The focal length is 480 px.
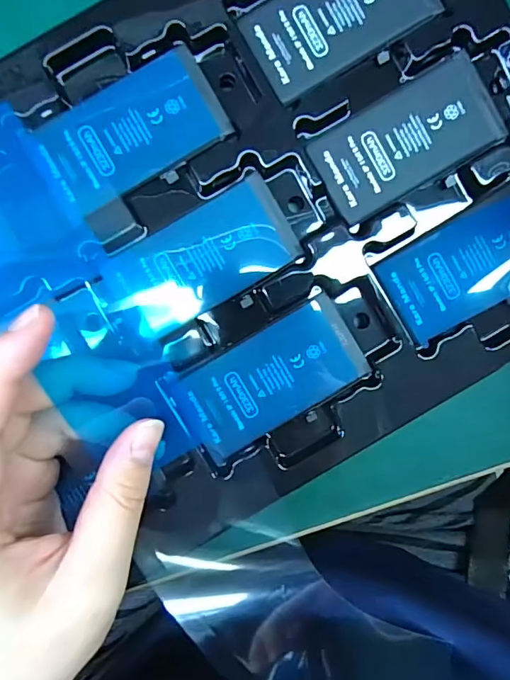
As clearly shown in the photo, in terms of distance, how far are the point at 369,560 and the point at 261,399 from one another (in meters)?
0.14

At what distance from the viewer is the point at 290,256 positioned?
0.723ft

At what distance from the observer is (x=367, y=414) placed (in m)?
0.23

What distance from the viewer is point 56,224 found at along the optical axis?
0.21 metres

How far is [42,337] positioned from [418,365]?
159 millimetres

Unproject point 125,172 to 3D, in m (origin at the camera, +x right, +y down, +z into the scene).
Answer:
(-0.058, -0.075, 0.214)

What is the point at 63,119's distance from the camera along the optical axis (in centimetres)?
21.2

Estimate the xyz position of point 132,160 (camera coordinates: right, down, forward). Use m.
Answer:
(-0.055, -0.080, 0.214)

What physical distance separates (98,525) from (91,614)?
0.093 feet

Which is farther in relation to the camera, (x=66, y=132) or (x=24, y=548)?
(x=66, y=132)

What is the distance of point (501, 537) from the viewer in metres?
0.33

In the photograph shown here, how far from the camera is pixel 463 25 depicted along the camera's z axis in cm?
21.0

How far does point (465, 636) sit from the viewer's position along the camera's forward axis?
0.691 ft

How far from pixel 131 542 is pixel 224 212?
0.469 ft

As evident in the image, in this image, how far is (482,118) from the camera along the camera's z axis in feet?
0.72

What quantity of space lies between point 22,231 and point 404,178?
0.571 ft

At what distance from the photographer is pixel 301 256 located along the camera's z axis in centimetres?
22.1

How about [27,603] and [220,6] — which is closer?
[27,603]

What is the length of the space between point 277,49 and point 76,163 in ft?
0.34

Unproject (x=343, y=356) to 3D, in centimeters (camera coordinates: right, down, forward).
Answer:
(4.1, 0.8, 22.5)

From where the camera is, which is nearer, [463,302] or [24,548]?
[24,548]
